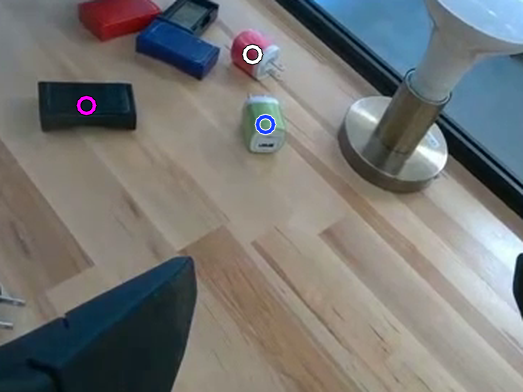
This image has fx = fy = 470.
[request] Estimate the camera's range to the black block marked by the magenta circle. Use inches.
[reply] About 13 inches.
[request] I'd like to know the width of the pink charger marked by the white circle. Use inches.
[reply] Roughly 2 inches.
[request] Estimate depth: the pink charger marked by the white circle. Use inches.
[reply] It's 16 inches away.
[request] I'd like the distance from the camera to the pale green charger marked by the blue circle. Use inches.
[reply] The depth is 14 inches.
